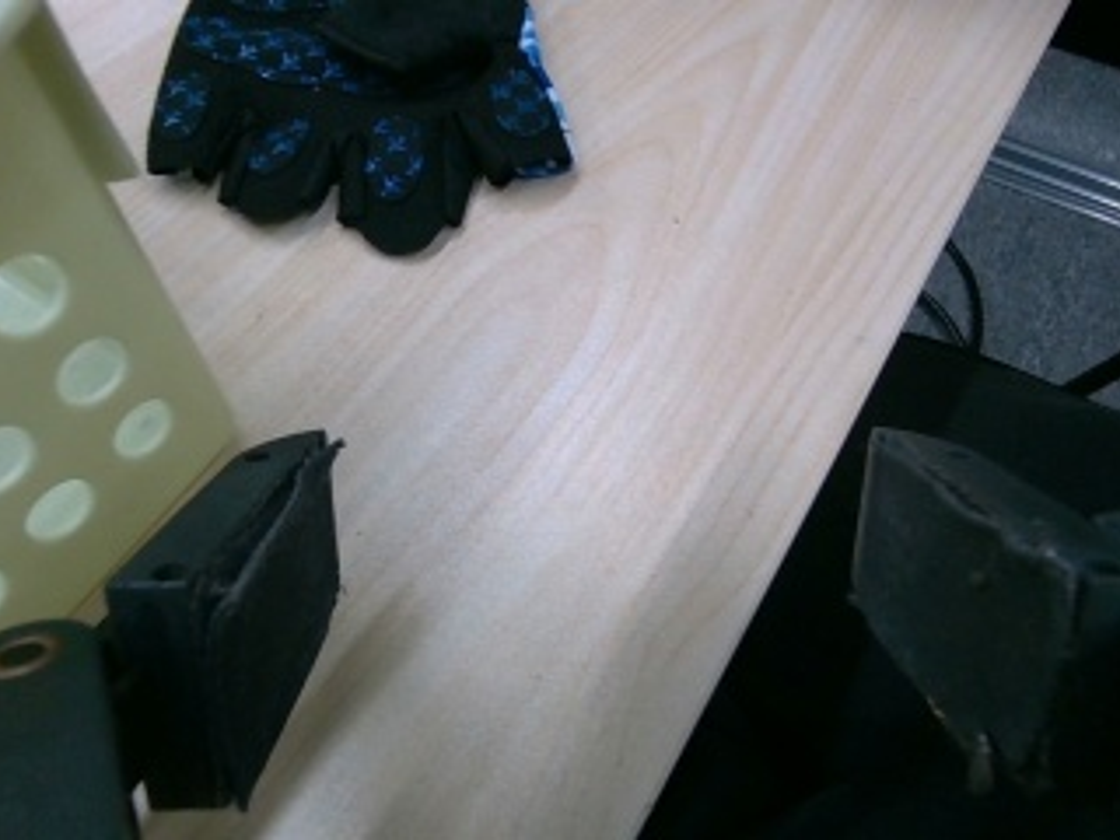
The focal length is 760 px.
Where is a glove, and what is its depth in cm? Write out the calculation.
Location: (309, 103)
Opposite edges: (152, 127), (565, 127)
Span in pixels = 565 - 152 = 413 px
Physical span ≈ 8.7 cm
Depth = focal length × physical span / span in pixels = 760 × 8.7 / 413 = 16.0 cm
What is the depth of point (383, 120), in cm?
16.4
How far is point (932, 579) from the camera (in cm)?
8.2
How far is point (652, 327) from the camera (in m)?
0.15
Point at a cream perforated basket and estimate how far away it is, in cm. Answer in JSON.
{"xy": [15, 418], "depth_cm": 8.9}
